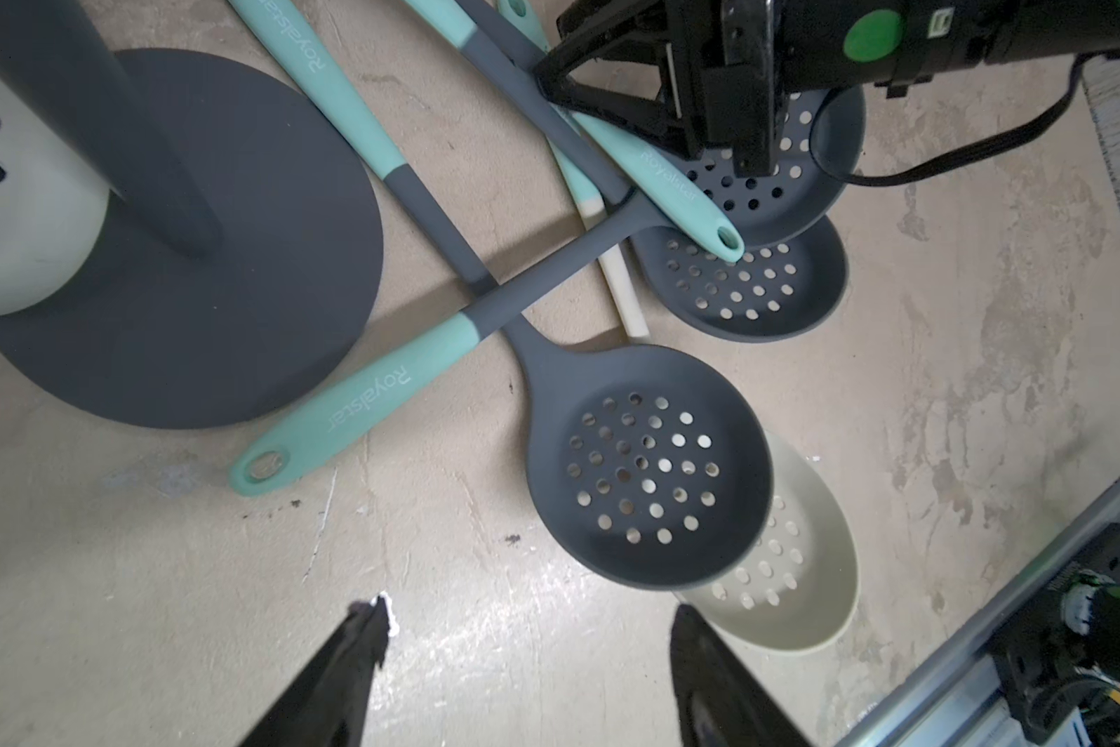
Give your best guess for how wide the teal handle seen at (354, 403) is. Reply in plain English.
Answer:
Edge to edge, the teal handle seen at (354, 403) spans 20 mm.
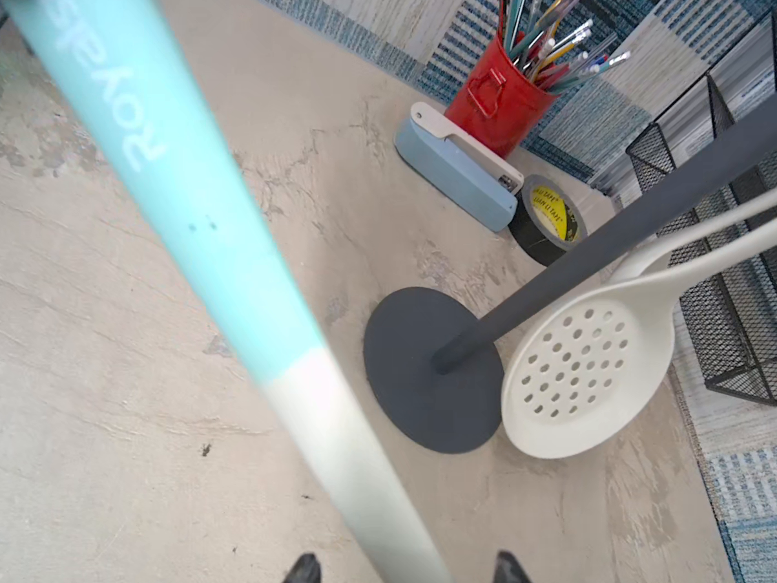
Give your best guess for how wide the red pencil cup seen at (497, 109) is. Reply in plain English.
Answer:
Edge to edge, the red pencil cup seen at (497, 109) spans 85 mm.
